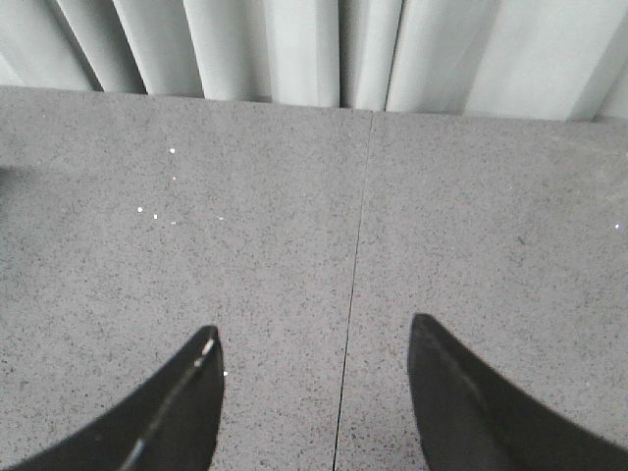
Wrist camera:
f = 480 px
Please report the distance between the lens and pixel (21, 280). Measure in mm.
501 millimeters
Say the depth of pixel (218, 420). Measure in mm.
104 millimeters
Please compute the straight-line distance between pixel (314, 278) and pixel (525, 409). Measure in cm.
41.7 centimeters
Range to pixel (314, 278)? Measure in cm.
48.9 centimeters
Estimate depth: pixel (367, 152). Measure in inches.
23.3 inches
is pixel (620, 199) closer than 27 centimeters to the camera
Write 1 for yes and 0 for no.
0
